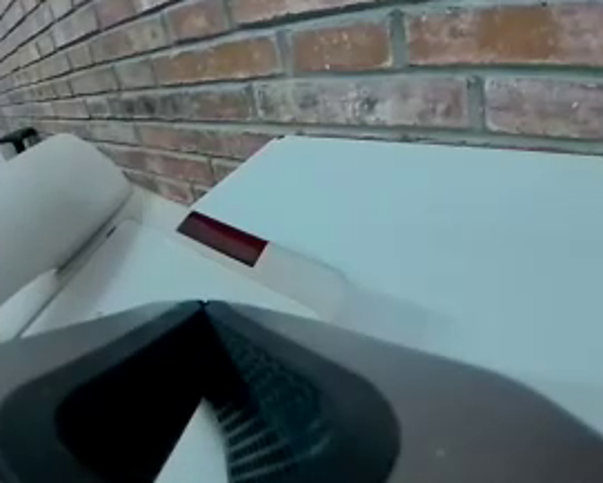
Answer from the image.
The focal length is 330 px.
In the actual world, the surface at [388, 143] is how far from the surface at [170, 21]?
Approx. 315 mm.
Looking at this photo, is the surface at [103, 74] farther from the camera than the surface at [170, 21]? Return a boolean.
True
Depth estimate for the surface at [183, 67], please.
Approx. 394 mm.
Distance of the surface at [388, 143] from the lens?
Approx. 330 mm.
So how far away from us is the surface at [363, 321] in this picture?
Approx. 209 mm.
